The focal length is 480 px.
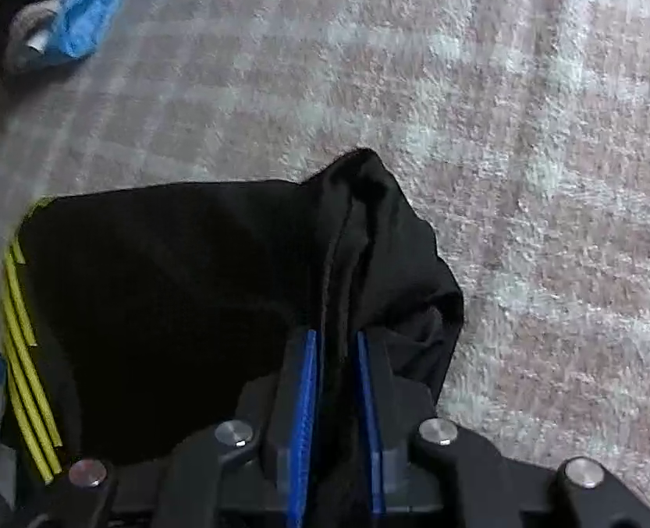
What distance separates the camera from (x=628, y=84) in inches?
5.24

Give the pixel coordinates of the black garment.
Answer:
(193,304)

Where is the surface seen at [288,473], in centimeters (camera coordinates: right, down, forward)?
(-0.6, 3.4, 7.3)

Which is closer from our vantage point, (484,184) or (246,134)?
(484,184)

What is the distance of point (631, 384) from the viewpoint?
123mm

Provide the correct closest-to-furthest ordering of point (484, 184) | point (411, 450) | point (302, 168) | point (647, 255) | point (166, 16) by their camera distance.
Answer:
1. point (411, 450)
2. point (647, 255)
3. point (484, 184)
4. point (302, 168)
5. point (166, 16)

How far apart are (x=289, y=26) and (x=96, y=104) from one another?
0.144 metres

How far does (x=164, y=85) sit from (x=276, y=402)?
0.684 ft

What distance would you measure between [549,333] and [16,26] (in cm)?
32.4

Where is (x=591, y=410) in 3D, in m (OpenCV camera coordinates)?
(0.082, 0.047, 0.128)

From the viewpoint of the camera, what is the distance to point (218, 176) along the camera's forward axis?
0.208 meters

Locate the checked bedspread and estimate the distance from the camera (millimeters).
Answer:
(606, 23), 138 millimeters

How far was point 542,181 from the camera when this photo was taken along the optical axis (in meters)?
0.145

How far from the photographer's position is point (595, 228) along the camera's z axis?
0.443 ft

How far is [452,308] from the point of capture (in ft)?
0.467

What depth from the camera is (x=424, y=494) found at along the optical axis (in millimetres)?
70

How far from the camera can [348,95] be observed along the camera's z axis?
18.4 cm

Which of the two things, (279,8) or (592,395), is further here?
(279,8)

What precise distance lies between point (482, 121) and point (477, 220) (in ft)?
0.118
